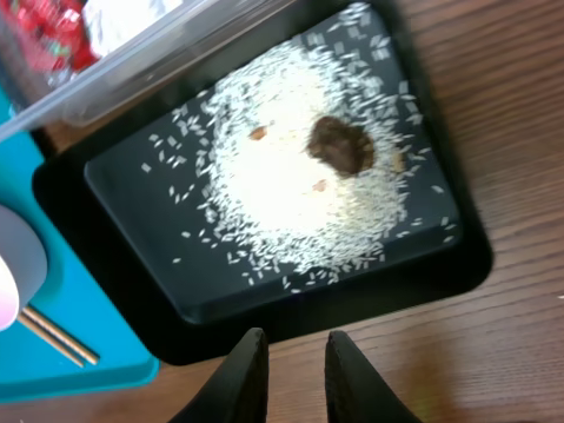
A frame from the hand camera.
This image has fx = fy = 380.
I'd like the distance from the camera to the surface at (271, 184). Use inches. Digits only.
10.5
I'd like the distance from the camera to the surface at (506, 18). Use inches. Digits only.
7.8
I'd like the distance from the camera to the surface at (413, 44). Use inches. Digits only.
8.4
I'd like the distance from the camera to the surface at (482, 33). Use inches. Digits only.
8.0
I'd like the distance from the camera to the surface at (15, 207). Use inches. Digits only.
13.4
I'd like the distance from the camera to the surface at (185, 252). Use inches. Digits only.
12.3
